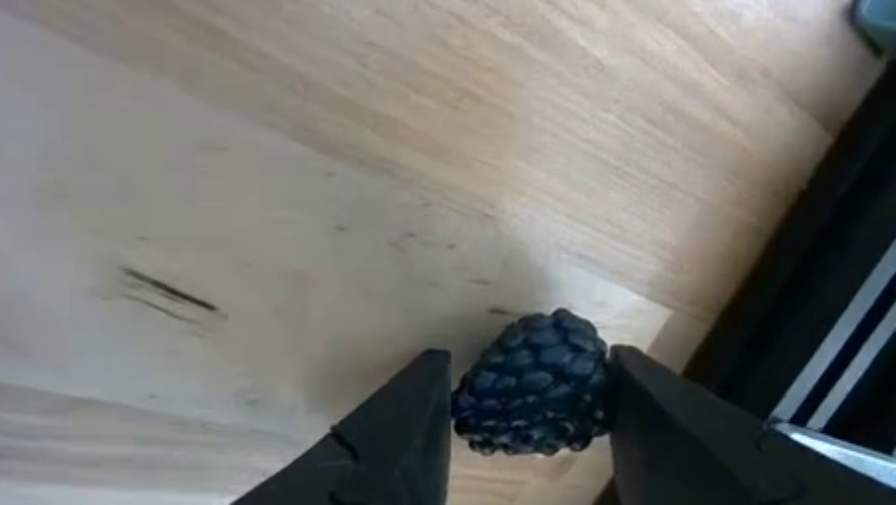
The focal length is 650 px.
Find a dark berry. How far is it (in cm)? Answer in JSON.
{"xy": [533, 382], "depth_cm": 9.8}
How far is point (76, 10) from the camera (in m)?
0.069
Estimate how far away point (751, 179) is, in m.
0.115
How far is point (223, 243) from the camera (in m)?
0.085
